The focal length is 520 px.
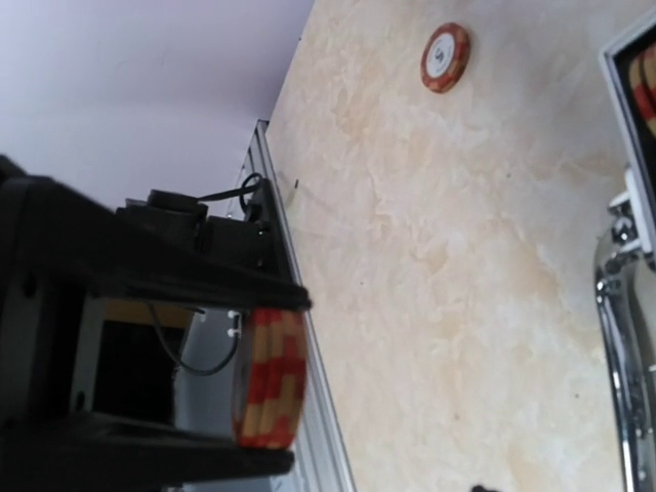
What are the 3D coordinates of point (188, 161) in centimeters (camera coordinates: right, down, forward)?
(-18.3, -11.6, 69.4)

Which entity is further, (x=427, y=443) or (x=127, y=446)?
(x=427, y=443)

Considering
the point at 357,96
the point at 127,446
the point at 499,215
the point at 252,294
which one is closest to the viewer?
the point at 127,446

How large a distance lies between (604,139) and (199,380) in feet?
2.27

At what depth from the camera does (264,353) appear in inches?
4.99

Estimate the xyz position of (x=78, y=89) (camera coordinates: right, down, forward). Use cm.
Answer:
(-29.1, -18.7, 57.5)

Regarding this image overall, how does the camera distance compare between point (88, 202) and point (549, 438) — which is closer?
point (88, 202)

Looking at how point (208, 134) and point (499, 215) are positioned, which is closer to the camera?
point (499, 215)

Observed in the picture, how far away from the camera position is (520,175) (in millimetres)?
219

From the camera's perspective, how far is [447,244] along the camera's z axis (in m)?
0.26

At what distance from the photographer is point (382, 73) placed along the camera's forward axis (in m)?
0.36

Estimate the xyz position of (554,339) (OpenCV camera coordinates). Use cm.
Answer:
(8.8, 3.6, 18.8)

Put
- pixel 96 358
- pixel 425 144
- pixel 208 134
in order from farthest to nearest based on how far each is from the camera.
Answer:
pixel 208 134 > pixel 425 144 > pixel 96 358

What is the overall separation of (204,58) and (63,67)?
0.543 feet

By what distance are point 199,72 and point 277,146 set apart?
13.7cm

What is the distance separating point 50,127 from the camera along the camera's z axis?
23.86 inches

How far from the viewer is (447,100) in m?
0.28

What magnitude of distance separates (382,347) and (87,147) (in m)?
0.51

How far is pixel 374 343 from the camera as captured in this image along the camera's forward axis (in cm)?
31.3

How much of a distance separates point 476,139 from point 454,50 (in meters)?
0.06

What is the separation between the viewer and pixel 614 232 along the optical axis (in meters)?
0.14

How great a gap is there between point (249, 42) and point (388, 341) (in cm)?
41.8

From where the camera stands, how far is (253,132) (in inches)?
26.57
